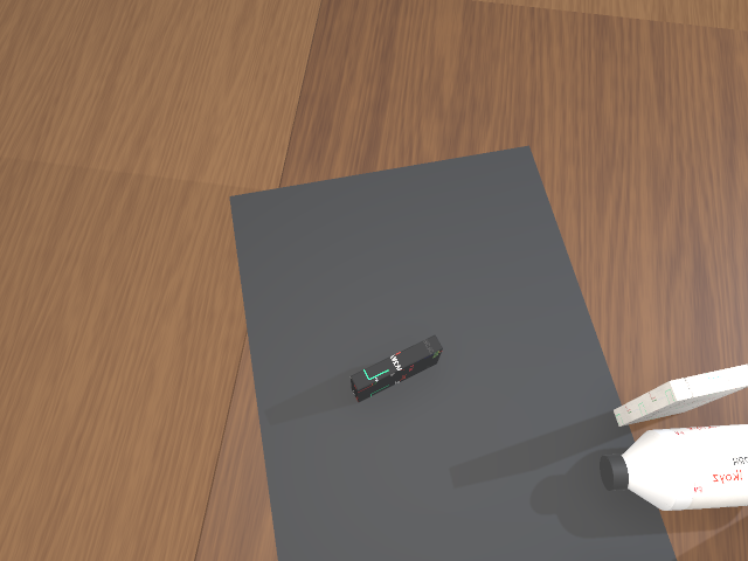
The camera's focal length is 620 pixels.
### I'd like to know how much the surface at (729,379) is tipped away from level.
0 degrees.

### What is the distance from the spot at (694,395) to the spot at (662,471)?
79mm.

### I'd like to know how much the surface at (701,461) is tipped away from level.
4 degrees.

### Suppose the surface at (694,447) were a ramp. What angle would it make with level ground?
25 degrees.

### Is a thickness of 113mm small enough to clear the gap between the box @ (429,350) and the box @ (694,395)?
Yes.

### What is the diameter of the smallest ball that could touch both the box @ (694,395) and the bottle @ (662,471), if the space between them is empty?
11mm.

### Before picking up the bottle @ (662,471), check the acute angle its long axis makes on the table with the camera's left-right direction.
3 degrees.

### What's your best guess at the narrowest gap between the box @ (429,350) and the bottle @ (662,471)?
166mm.

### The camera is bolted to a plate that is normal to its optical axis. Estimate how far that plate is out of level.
23 degrees.

